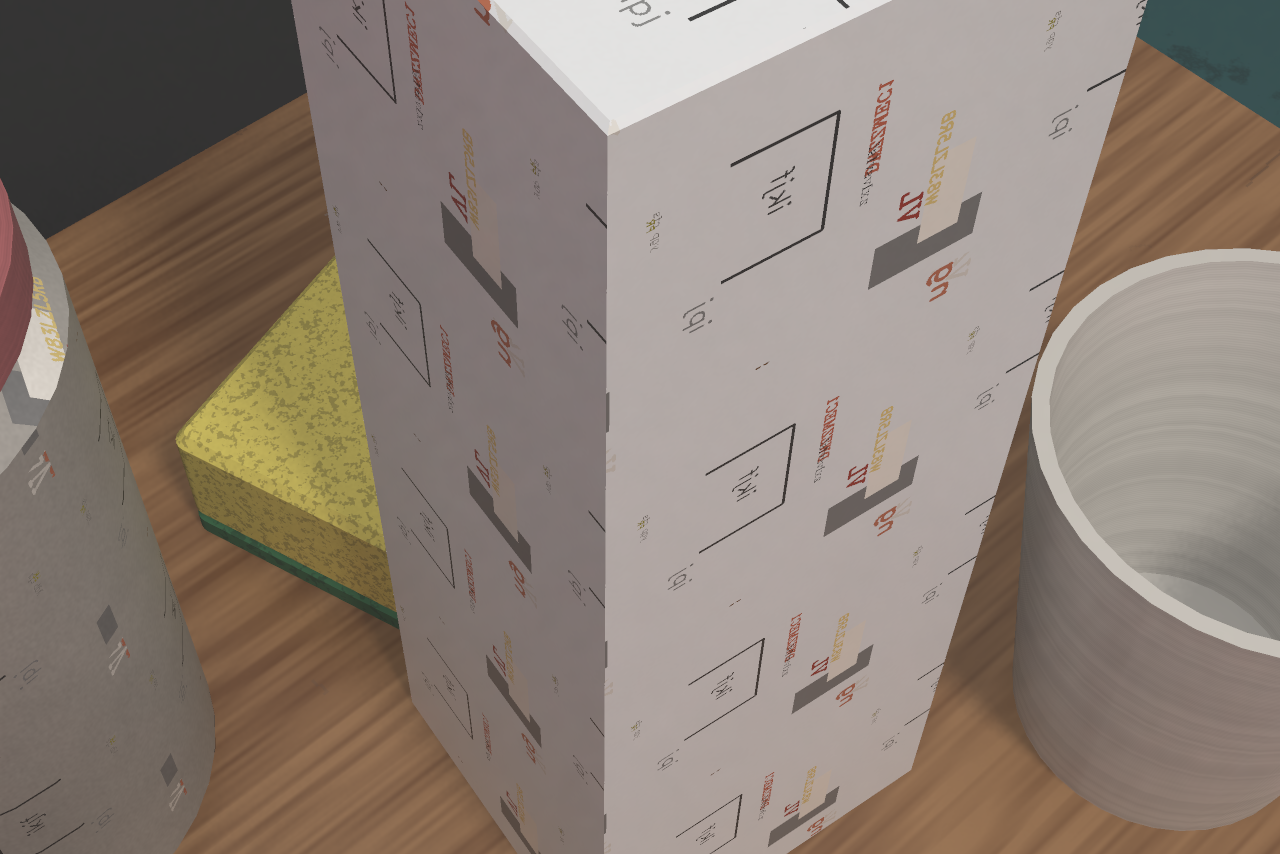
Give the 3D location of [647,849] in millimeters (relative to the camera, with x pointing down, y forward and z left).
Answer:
(70, 303, -1)

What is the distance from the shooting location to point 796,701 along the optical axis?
296 millimetres

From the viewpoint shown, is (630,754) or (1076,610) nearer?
(630,754)

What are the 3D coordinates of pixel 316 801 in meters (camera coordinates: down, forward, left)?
(0.073, 0.357, 0.063)

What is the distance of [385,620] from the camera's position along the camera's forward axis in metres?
0.379

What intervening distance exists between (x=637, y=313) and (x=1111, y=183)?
30.2cm

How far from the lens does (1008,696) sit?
373 mm

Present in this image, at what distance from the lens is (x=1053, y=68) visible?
0.204 m

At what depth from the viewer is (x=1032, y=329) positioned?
0.250 m

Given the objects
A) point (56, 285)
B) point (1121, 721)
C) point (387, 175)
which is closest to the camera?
point (387, 175)

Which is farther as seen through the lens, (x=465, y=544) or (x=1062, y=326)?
(x=1062, y=326)

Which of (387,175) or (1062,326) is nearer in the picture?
(387,175)

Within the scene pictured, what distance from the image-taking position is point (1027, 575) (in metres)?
0.331

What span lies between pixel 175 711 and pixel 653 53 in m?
0.196

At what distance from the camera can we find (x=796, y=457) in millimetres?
234

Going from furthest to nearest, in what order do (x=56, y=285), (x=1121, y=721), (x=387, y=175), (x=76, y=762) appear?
(x=1121, y=721) > (x=76, y=762) > (x=56, y=285) > (x=387, y=175)

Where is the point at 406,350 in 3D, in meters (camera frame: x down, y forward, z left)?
(-0.011, 0.253, 0.032)

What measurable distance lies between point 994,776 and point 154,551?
16.8cm

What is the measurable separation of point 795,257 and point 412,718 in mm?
196

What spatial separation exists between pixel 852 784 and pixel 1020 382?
114mm

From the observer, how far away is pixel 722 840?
1.059ft

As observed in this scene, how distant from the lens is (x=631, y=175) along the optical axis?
0.562 ft

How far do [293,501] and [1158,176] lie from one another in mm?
237
